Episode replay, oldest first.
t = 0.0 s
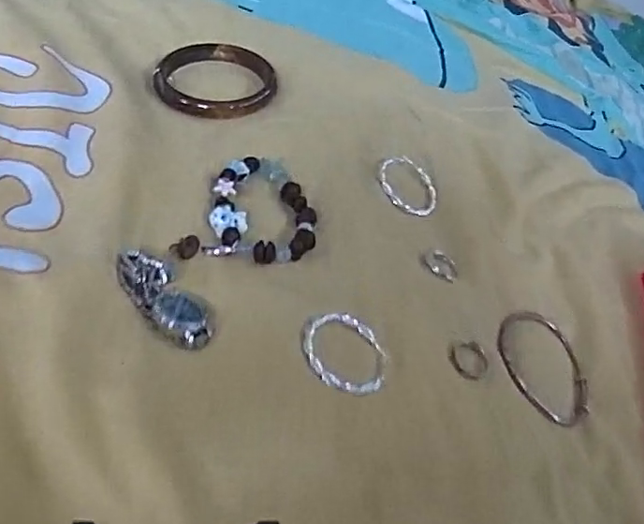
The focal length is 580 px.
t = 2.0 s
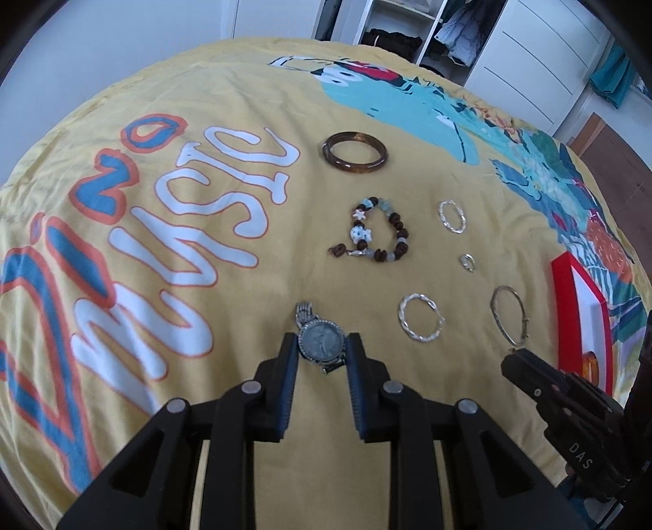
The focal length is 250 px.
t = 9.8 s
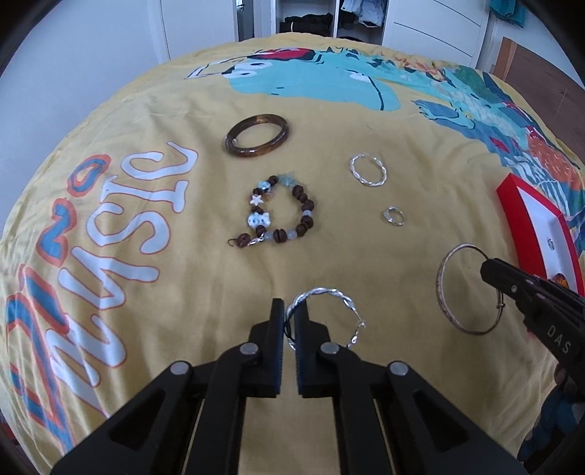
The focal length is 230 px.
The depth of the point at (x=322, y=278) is 15.2 centimetres.
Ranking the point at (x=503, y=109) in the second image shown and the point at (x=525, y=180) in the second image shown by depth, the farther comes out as the point at (x=503, y=109) in the second image shown.
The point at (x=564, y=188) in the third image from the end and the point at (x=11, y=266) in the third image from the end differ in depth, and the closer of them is the point at (x=11, y=266) in the third image from the end.
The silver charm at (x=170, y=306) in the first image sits 22.1 centimetres from the camera.
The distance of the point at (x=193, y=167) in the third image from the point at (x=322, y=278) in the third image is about 16.8 centimetres.
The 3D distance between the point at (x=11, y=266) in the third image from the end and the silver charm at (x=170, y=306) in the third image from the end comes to 6.5 centimetres.
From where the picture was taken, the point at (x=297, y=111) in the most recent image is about 25.8 centimetres away.
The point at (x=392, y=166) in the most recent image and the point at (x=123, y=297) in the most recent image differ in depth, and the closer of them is the point at (x=123, y=297) in the most recent image.
